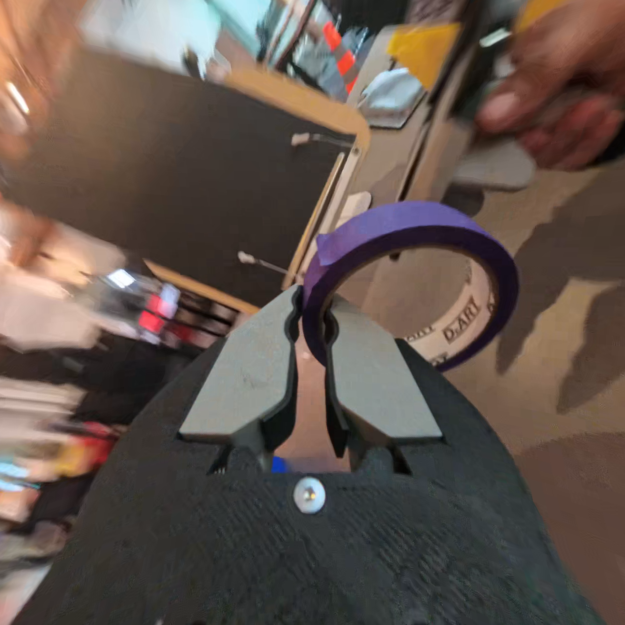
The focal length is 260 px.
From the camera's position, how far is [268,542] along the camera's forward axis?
44mm

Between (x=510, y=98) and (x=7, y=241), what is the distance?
5903 millimetres

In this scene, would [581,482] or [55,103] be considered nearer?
[581,482]

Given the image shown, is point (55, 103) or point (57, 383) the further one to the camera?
point (57, 383)

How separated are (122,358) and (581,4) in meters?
1.697

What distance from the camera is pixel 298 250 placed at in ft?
1.201

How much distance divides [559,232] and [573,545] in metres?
0.226

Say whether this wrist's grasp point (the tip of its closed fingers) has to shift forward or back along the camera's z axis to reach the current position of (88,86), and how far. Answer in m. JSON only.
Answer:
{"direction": "forward", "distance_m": 0.237}

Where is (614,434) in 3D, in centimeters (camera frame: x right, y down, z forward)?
(18.9, 7.6, 16.4)

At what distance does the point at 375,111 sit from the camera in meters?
0.532

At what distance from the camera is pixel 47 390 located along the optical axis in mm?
4845

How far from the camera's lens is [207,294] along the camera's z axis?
36.0 cm

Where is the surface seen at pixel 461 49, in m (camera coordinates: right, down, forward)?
(0.081, -0.143, 0.143)

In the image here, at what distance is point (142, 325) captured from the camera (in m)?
1.786

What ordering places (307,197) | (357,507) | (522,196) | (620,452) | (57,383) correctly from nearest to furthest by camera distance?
(357,507)
(620,452)
(522,196)
(307,197)
(57,383)

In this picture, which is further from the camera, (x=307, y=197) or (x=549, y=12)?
(x=307, y=197)

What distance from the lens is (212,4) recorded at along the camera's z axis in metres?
4.928

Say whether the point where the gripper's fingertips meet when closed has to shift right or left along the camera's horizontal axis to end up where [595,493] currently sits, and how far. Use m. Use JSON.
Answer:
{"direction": "right", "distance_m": 0.175}

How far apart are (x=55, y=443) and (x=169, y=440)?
6050mm

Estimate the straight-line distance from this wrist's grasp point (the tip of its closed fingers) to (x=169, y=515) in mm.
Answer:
120

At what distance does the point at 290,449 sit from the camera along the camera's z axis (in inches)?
15.04

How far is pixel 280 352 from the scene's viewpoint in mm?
89

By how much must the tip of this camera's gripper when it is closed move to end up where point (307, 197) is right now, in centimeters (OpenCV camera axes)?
(-0.7, -14.9, 22.0)

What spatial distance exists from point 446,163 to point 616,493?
21.6 centimetres

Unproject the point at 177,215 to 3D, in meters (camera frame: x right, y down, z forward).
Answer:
(-0.187, -0.134, 0.363)

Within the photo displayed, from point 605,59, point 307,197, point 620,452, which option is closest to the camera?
point 605,59

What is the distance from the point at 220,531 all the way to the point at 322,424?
328 millimetres
